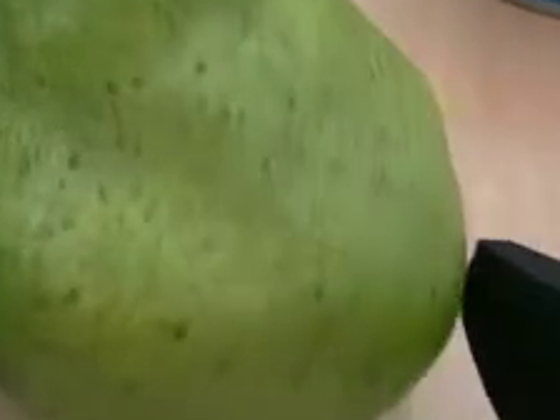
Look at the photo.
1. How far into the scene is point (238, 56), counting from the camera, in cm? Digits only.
8.1
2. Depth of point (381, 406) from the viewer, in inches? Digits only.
4.1
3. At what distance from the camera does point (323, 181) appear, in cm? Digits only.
8.8
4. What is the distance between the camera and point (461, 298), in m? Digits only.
0.107
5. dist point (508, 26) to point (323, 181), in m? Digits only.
0.118
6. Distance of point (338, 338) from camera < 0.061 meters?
no
